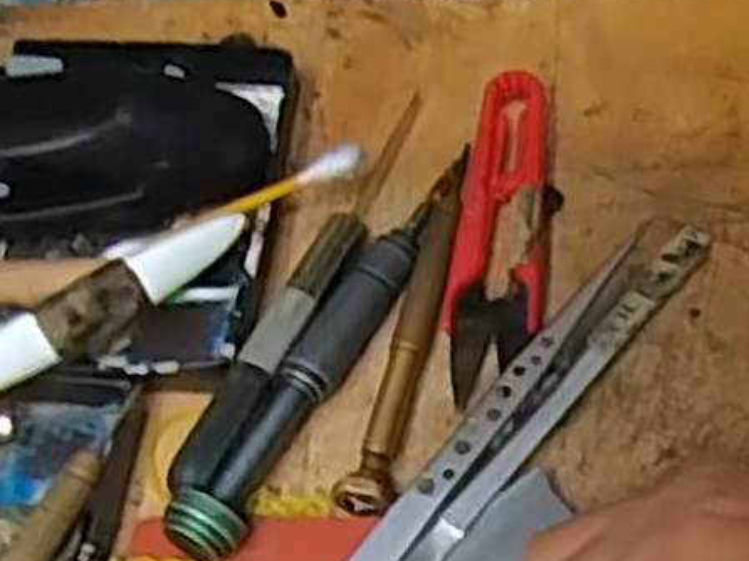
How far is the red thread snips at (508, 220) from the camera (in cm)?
31.5
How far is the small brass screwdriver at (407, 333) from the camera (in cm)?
30.0
